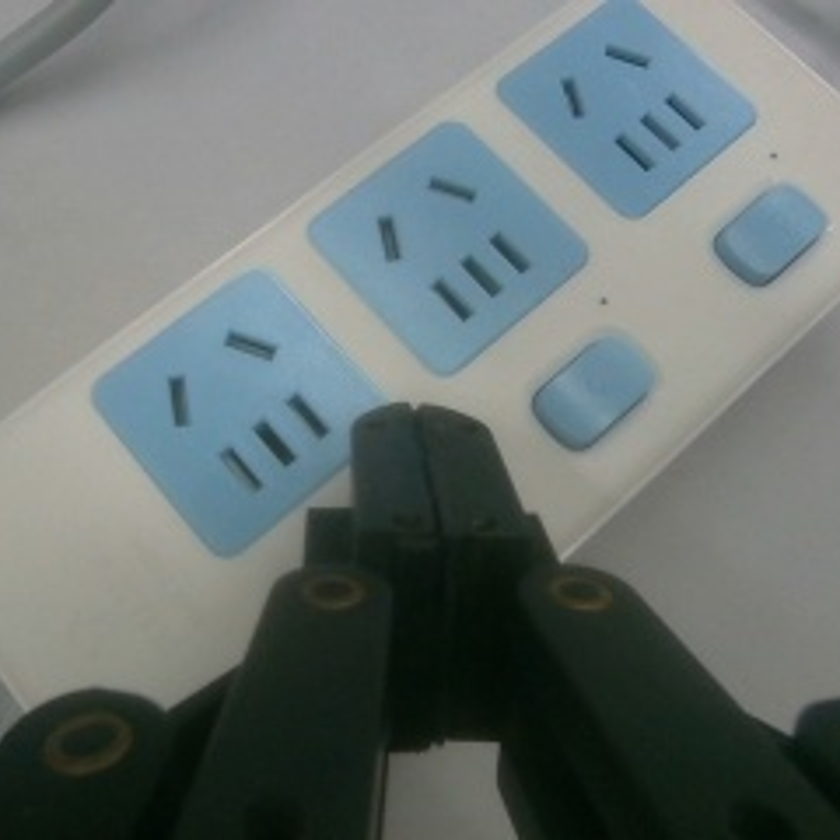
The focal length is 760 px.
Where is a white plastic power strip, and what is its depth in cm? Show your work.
Location: (722, 369)
Edge pixels: (8, 689), (828, 85)
Size in pixels = √((828 - 8)² + (689 - 85)²) = 1018 px
True size ≈ 16.5 cm
Depth = focal length · true size / size in pixels = 760 · 16.5 / 1018 = 12.3 cm
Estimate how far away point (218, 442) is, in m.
0.113
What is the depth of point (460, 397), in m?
0.115
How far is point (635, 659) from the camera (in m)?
0.061
